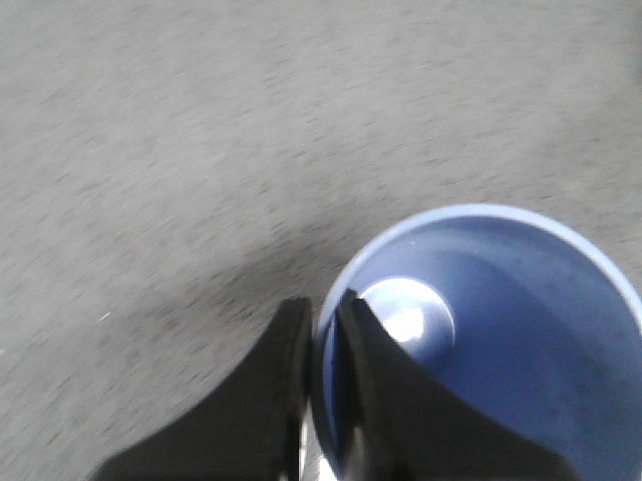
- Judging by depth only, is the surface at (x=138, y=368) nearer to the viewer than the surface at (x=34, y=47)?
- yes
- the surface at (x=482, y=19) further than 16 cm from cam
- yes
- Check whether the distance from the camera to the surface at (x=2, y=203) is below 70 cm.
- yes
- Which sits further from the lens, the surface at (x=6, y=415) or the surface at (x=545, y=163)?
- the surface at (x=545, y=163)
- please estimate depth for the surface at (x=200, y=81)
A rough figure will do.
- 32 cm
- Let me check the distance from the surface at (x=6, y=415) to the surface at (x=200, y=81). A rough figure will do.
- 22 cm
